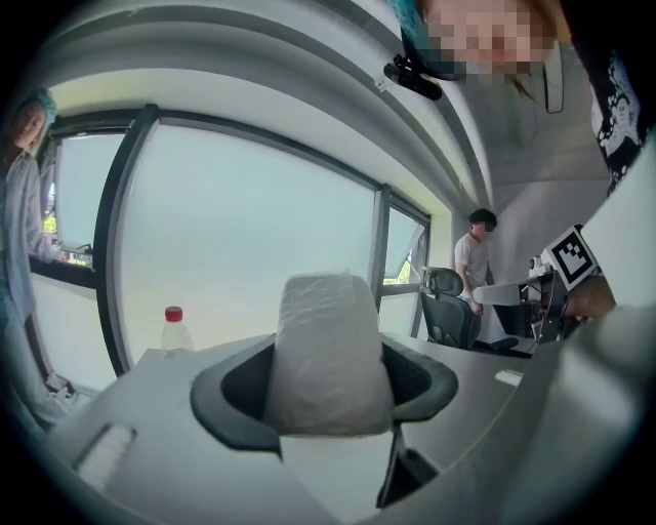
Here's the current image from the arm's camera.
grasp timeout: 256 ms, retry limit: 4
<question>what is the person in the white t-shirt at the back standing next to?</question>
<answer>an office chair</answer>
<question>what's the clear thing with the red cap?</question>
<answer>a plastic bottle</answer>
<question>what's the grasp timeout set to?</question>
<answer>The grasp timeout is 256 ms.</answer>
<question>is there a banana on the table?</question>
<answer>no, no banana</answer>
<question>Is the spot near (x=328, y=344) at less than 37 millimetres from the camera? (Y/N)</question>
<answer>N</answer>
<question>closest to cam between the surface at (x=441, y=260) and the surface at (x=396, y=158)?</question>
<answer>surface at (x=396, y=158)</answer>
